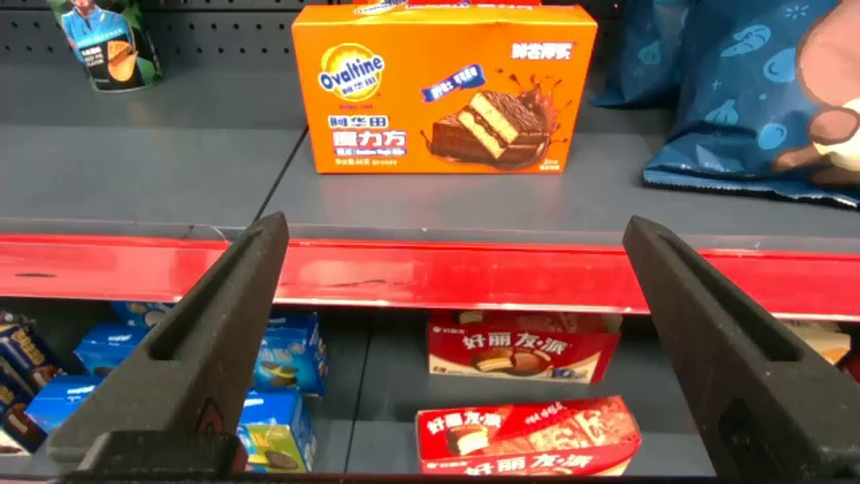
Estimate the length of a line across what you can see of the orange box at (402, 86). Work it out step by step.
True size ≈ 17.9 cm
Endpoints: (301, 86), (582, 86)
Apparent size = 582 - 301 = 281 px
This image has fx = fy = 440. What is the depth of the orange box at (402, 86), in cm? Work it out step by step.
Depth = focal length * true size / apparent size = 440 * 17.9 / 281 = 28.0 cm
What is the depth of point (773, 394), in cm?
7.0
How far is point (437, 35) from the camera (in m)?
0.258
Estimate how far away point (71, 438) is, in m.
0.062
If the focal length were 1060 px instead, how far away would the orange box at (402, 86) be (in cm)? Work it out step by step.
Depth = focal length * true size / apparent size = 1060 * 17.9 / 281 = 67.5 cm
